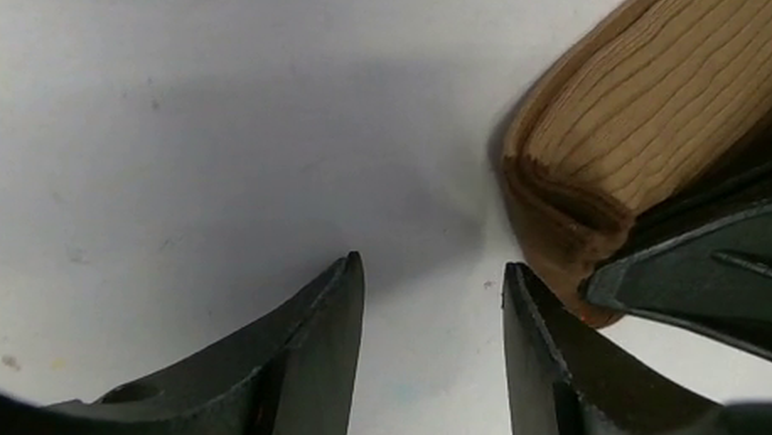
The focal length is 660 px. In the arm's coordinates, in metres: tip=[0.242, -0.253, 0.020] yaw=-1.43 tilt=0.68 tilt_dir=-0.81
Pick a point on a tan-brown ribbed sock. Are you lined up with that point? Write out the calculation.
Tan-brown ribbed sock: pixel (713, 49)
Where the gripper would land if lowered straight down: (406, 250)
Error right in the image ≈ 0.089 m
Error up in the image ≈ 0.038 m
Image right, in the arm's axes = (cos(yaw), sin(yaw)) = (cos(-1.43), sin(-1.43)) = (0.140, -0.990)
Image up, in the arm's axes = (-sin(yaw), cos(yaw)) = (0.990, 0.140)
Move = error right × image right + error up × image up = 0.089 × (0.140, -0.990) + 0.038 × (0.990, 0.140) = (0.050, -0.083) m
Goal = tip + move = (0.242, -0.253) + (0.050, -0.083) = (0.292, -0.336) m
Length of the move = √(0.050² + (-0.083)²) = 0.097 m
Lined up (within 0.02 m)? 0.097 ≥ 0.02, so no
